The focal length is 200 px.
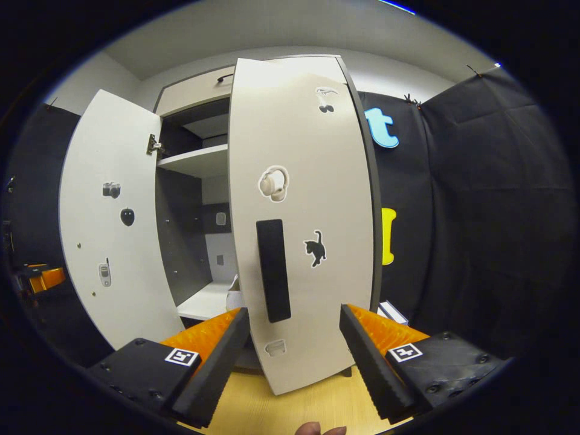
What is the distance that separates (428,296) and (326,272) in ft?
3.32

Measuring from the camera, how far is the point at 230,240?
0.66 m

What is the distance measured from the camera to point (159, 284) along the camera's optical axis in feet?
1.17

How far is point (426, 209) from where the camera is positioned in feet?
2.88

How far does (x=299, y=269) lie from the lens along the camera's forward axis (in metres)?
0.30

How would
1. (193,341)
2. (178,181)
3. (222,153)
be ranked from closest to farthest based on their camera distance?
(193,341)
(222,153)
(178,181)

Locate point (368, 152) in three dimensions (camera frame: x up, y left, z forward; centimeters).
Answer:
(15.0, -15.9, 34.8)

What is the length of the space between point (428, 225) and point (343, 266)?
878 mm

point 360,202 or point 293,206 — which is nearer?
point 293,206

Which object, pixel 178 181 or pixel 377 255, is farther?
pixel 178 181

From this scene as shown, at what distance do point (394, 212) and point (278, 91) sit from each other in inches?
33.39

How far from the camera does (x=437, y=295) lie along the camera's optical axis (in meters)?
0.76

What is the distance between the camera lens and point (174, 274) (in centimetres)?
43.3

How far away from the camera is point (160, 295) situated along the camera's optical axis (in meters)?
0.35

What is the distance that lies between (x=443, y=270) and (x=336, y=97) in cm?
103.8

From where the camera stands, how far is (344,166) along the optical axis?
0.33m

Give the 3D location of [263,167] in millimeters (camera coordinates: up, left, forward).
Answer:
(84, 39, 277)

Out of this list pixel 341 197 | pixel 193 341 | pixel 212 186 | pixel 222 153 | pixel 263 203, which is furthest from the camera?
pixel 212 186

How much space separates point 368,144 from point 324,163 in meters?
0.13

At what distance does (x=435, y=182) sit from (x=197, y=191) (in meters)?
1.17

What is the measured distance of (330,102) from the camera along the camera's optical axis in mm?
328

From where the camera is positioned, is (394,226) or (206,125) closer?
(206,125)

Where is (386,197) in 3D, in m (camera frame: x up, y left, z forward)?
(0.118, -0.483, 0.881)
